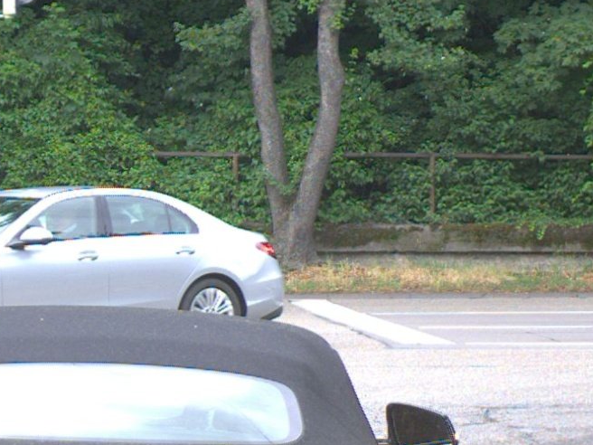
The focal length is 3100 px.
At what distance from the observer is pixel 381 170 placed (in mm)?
39766

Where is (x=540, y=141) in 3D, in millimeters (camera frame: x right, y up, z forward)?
(3124, 1028, 39946)

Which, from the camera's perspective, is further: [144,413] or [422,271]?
[422,271]

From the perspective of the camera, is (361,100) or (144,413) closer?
(144,413)

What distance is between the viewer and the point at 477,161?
3987 centimetres

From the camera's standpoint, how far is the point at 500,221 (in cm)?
3992

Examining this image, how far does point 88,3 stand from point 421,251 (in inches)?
239

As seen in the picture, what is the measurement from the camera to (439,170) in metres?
39.9

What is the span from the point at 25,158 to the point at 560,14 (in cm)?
719

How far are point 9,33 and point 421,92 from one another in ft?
20.4

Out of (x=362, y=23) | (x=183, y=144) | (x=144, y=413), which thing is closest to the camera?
(x=144, y=413)

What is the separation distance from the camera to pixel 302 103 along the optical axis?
3904 cm

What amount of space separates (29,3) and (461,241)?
23.3ft

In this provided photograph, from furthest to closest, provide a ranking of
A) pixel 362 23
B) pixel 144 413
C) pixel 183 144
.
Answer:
1. pixel 183 144
2. pixel 362 23
3. pixel 144 413

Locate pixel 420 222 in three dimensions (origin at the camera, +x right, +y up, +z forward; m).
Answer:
(1.59, 0.01, 39.82)

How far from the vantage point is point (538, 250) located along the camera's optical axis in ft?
129

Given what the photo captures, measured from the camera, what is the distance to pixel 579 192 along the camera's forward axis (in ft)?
132

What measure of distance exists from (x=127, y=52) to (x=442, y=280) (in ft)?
19.1

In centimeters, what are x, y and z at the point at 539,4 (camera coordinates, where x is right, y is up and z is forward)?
(322, 288, 4142)

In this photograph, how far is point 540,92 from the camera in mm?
39937

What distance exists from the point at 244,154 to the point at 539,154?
3.79 m

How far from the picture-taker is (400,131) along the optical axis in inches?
1571

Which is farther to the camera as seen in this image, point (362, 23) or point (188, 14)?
point (188, 14)
